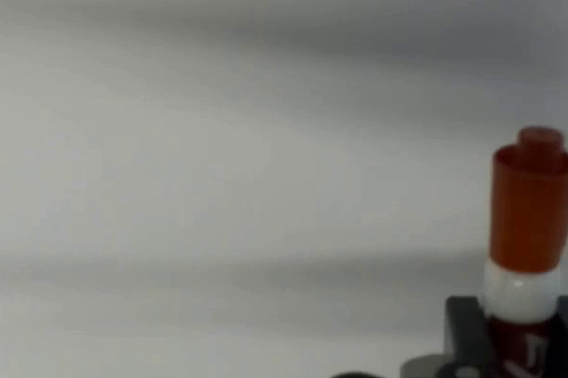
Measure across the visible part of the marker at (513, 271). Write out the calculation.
True span ≈ 1.7 cm
Edge pixels: (485, 266), (560, 280)
Apparent span = √((560 − 485)² + (280 − 266)²) = 76 px
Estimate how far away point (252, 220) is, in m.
0.188
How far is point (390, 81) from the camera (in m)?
0.171
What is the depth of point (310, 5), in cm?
15.6
